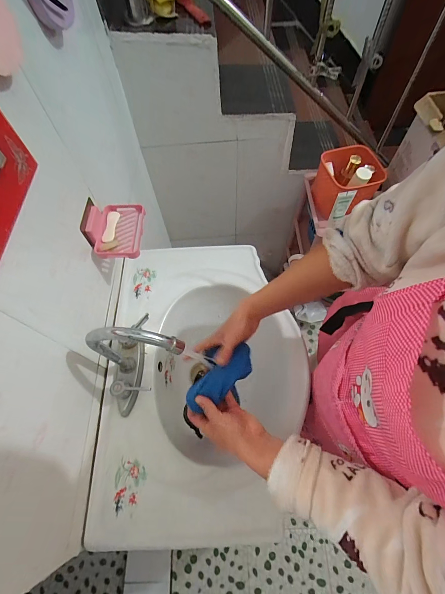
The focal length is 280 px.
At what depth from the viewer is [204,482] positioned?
20.10 inches

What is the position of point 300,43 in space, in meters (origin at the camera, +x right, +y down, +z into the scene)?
(0.392, -1.272, 1.401)

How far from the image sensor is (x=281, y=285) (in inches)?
18.63

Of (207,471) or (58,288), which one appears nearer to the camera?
(58,288)

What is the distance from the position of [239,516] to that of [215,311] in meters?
0.430

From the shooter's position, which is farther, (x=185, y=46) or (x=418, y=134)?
(x=418, y=134)

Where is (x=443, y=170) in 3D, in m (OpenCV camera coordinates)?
(0.205, -0.118, 0.260)

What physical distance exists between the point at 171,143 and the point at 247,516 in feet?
3.122

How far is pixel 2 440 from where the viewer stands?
0.321 meters

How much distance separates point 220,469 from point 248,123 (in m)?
0.904

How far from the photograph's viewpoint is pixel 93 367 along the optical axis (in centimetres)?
54.1

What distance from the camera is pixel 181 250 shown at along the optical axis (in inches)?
28.90

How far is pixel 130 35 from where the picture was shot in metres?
0.618

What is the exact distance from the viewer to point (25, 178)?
1.182 ft

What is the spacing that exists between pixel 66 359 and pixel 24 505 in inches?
7.61

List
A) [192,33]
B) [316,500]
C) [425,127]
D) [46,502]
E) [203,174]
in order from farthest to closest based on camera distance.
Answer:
[203,174] → [425,127] → [192,33] → [46,502] → [316,500]

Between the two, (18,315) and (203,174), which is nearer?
(18,315)

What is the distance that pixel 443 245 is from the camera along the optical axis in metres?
0.251

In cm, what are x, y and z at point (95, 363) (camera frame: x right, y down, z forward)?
(-25.0, 12.9, 54.6)

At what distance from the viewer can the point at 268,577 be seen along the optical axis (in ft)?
3.544

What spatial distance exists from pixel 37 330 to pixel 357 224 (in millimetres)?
459

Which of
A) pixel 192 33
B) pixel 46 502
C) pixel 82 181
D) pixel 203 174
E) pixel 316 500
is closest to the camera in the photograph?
pixel 316 500

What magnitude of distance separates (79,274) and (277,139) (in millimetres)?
746
